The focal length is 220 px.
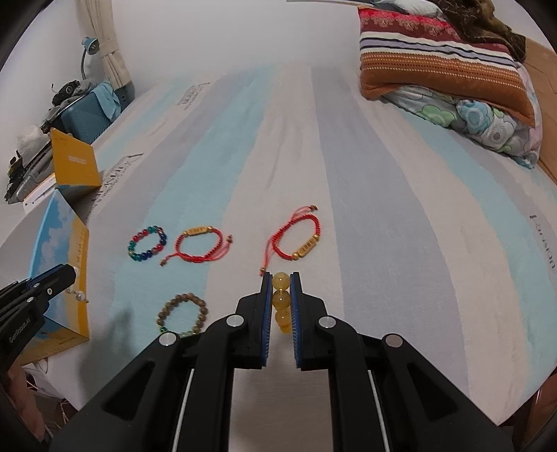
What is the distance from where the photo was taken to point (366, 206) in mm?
291

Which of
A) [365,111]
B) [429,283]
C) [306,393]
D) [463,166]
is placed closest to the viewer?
[306,393]

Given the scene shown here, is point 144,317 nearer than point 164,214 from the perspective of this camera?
Yes

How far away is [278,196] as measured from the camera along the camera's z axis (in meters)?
0.316

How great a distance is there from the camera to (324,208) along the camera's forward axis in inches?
11.55

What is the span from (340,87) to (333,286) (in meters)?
0.781

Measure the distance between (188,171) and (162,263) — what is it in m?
0.212

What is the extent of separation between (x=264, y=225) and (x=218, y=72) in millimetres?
1048

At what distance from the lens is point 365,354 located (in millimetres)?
60

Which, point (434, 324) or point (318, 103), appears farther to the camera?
point (318, 103)

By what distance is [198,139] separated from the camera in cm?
48.7

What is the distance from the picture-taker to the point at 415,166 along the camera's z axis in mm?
356

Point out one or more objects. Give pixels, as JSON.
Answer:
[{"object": "yellow bead bracelet", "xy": [281, 300]}]

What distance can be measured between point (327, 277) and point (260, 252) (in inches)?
3.28

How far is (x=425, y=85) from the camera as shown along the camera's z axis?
0.464 m

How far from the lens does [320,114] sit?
537 millimetres

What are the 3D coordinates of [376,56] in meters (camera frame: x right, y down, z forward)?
(0.320, -0.562, 0.494)

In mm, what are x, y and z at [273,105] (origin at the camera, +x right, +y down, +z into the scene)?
(-16, -374, 596)
